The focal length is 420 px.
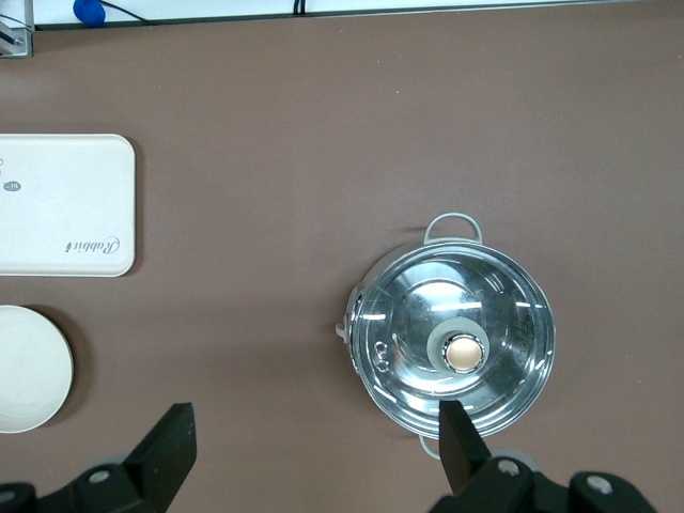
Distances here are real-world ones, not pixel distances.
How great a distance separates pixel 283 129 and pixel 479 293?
377 millimetres

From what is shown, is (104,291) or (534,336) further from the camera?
(104,291)

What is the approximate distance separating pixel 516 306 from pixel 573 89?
345 mm

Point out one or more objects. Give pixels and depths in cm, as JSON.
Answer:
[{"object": "pot", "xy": [454, 343], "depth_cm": 44.5}]

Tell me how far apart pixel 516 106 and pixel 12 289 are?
2.742 ft

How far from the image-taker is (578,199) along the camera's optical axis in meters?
0.614

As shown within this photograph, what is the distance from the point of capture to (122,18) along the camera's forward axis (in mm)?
637

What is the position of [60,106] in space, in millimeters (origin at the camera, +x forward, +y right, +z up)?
(643, -447, 239)

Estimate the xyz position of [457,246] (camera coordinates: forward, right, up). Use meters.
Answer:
(0.502, 0.138, 0.014)

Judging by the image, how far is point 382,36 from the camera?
62.1 centimetres

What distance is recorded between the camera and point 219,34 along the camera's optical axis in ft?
2.070

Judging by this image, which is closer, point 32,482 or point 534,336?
point 534,336

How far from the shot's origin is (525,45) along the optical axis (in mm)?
612

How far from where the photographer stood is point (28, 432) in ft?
2.161

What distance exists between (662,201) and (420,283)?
1.259 feet

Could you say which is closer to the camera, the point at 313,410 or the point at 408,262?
the point at 408,262

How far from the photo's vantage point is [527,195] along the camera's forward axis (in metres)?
0.617

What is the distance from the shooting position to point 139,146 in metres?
0.640
